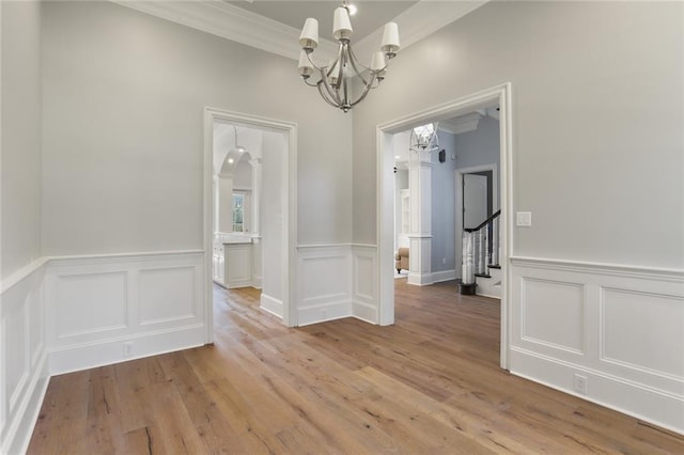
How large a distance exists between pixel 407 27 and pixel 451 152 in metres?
4.40

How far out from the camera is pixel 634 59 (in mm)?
2154

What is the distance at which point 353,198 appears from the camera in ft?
14.6

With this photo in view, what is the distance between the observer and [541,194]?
2609mm

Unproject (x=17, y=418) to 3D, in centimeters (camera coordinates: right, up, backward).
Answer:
(-163, -96, -171)

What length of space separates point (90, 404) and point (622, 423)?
3.40 meters

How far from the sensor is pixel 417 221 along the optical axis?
273 inches

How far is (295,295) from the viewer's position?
406cm

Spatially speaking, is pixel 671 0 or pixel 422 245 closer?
pixel 671 0

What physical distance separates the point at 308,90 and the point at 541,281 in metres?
3.21

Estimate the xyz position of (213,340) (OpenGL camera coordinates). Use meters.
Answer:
(-1.32, -1.16, -3.51)

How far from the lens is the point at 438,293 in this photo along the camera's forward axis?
6027 millimetres

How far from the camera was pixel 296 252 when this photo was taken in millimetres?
4062

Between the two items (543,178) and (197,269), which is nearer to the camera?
(543,178)

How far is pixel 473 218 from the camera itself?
7738 mm

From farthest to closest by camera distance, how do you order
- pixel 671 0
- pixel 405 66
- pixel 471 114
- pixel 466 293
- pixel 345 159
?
pixel 471 114
pixel 466 293
pixel 345 159
pixel 405 66
pixel 671 0

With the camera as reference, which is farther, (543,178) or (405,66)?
(405,66)

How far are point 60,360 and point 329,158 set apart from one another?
3266 millimetres

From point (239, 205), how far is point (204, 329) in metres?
6.09

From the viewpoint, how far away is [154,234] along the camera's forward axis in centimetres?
319

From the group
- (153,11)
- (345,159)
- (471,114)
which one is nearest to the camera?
(153,11)

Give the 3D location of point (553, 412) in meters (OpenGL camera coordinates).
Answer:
(1.35, -1.19, -2.19)

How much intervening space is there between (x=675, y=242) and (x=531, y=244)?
82 cm
